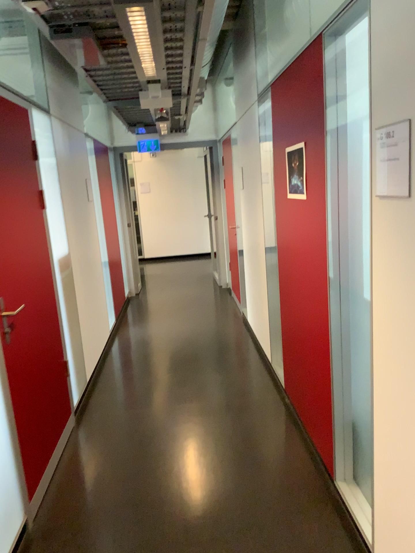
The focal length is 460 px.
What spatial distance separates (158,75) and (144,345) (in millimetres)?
2713

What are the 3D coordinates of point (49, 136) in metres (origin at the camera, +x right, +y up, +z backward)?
(-1.12, 0.96, -3.27)

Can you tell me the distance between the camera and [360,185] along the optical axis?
1.81 meters

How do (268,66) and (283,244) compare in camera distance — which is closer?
(283,244)

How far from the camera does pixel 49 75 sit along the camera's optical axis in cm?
350

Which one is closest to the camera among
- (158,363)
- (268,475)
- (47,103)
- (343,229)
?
(343,229)

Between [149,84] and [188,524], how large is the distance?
2736 millimetres

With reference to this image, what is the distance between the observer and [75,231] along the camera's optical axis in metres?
3.85

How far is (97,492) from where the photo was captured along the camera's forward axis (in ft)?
7.93

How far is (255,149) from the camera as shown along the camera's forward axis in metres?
4.02

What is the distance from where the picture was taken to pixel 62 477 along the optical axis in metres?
2.60

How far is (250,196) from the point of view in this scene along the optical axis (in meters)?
4.23

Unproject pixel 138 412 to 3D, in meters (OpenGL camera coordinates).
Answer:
(-0.49, -1.02, -3.30)

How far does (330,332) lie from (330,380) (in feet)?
0.81

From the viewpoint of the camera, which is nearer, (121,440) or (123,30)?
(123,30)

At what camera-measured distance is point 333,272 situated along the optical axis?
2.09 m

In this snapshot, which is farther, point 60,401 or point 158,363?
point 158,363

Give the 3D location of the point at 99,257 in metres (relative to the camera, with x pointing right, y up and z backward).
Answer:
(-1.05, 0.13, -4.48)

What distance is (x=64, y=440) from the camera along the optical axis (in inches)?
116

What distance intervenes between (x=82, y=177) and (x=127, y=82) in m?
1.24

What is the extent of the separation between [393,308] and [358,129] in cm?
77

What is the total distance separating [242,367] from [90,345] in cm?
132

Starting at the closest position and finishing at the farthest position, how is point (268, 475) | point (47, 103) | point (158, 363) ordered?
point (268, 475) < point (47, 103) < point (158, 363)
